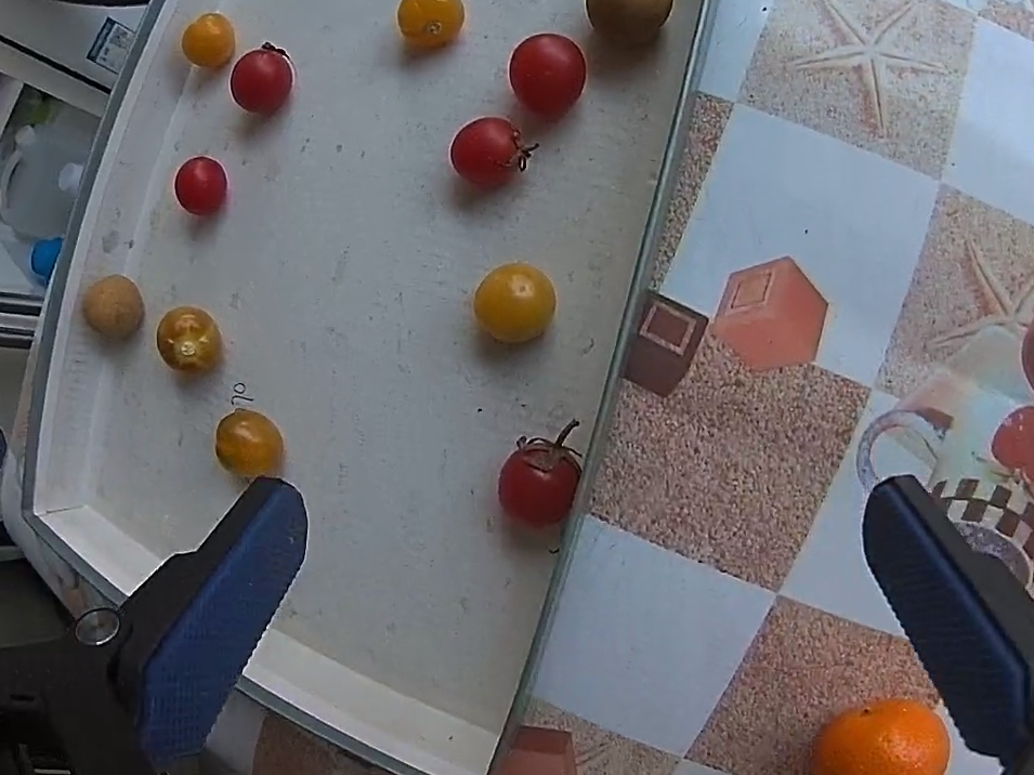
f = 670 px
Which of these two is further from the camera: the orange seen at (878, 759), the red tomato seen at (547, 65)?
the red tomato
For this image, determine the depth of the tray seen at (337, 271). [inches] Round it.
about 8 in
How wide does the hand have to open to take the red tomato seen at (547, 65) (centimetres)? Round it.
about 2 cm
